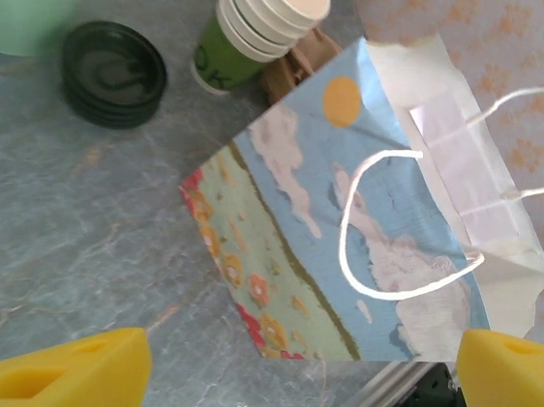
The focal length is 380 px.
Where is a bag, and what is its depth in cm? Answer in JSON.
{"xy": [327, 254], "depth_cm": 28.8}
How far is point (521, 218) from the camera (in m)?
0.301
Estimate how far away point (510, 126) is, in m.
0.656
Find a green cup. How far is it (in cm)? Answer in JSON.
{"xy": [35, 3], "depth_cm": 30.3}
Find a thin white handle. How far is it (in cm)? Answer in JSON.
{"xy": [475, 259], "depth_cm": 21.3}
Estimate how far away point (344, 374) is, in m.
0.478
